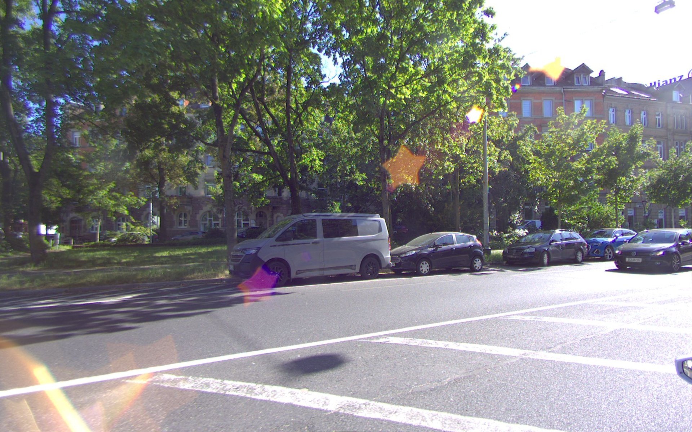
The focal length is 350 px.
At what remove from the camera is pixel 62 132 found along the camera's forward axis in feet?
44.9

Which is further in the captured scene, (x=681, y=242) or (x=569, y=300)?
(x=681, y=242)

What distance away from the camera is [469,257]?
43.0ft

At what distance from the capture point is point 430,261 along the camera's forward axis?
40.2 ft

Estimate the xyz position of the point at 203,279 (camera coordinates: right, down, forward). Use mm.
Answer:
(-4373, 1772, 10707)

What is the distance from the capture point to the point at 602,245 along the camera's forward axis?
1731 centimetres

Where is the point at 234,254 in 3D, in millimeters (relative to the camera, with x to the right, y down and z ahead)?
(-3198, 958, 9911)

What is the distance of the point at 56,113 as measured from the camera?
1570 cm

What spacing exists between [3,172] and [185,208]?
59.0 ft

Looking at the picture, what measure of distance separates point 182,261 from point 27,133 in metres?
7.74

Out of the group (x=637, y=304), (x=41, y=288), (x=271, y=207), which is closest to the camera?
(x=637, y=304)

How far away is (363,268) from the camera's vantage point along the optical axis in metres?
11.0

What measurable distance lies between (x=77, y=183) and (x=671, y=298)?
3876cm

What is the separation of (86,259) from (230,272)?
7378 millimetres

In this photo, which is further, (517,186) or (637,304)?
(517,186)

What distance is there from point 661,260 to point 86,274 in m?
18.6

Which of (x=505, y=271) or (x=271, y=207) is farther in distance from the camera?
(x=271, y=207)

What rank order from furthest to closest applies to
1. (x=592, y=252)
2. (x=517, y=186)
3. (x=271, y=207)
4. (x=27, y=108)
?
(x=271, y=207)
(x=517, y=186)
(x=592, y=252)
(x=27, y=108)

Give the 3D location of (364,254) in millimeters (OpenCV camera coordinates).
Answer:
(494, 1114, 11340)

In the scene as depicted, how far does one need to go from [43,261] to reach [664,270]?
840 inches

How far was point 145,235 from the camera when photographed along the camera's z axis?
35.3m

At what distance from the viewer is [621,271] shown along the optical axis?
1158cm

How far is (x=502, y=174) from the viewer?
2610 centimetres
